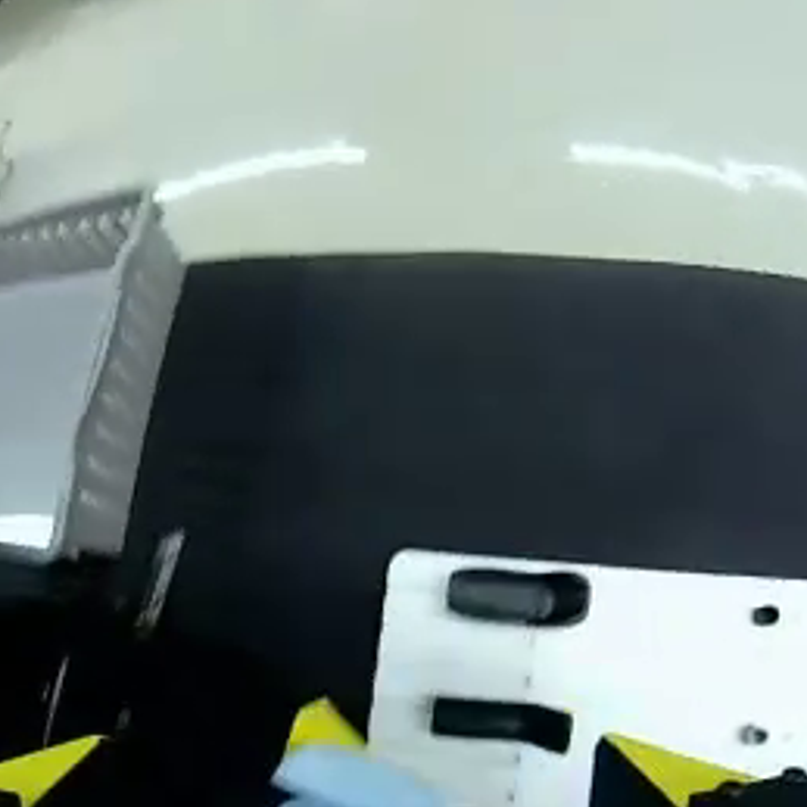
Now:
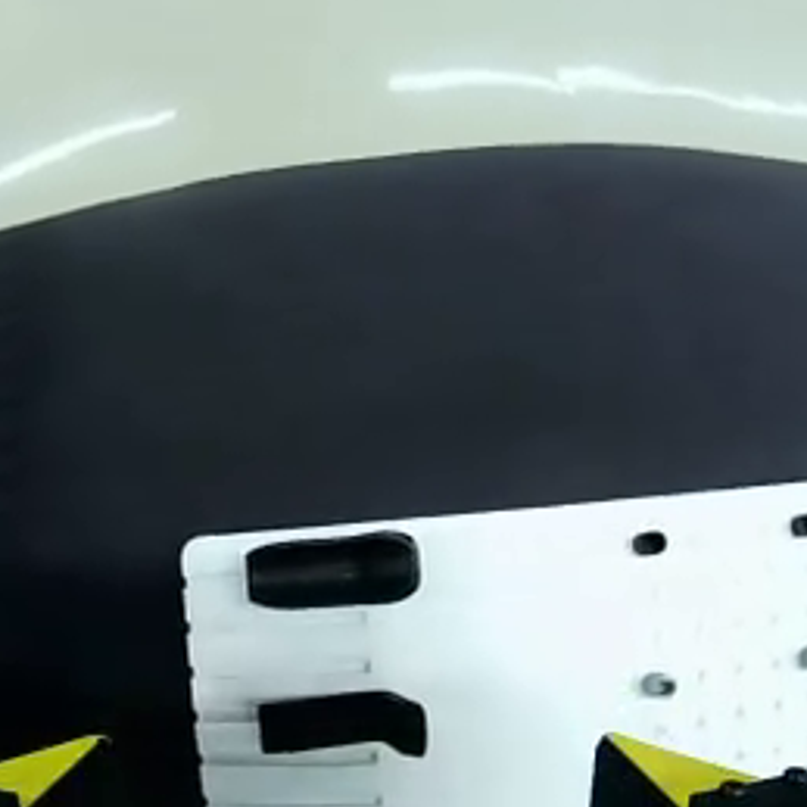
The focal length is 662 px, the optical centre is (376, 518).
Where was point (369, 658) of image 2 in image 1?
[530, 674]
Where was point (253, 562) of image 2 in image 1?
[457, 580]
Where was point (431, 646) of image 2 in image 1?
[582, 671]
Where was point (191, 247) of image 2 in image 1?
[425, 308]
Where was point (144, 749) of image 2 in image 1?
hidden
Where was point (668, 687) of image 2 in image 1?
[761, 737]
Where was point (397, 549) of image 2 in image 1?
[575, 588]
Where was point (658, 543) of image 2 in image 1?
[773, 616]
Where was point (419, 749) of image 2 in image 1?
[561, 750]
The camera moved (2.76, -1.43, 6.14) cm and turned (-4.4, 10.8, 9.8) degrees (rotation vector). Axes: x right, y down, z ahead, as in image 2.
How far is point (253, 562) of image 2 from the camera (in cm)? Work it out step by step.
In image 1: (457, 580)
Lens distortion: small
With the camera's turn undone = (457, 580) rotated by (4.4, -10.8, -9.8) degrees = (337, 525)
Shift in x = 337 - 253 = 84 px
Pixels from centre = 337 - 376 = -39 px
Depth = (focal length × move right - pixels from centre × move ahead) / shift = (662 × 2.76 - (-39) × 6.14) / 84 = (1827.12 - (-239.46)) / 84 = 2066.58 / 84 = 24.6 cm
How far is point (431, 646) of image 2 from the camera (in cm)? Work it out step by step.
In image 1: (582, 671)
Lens distortion: too large to triangulate
Depth ≈ 26.6 cm
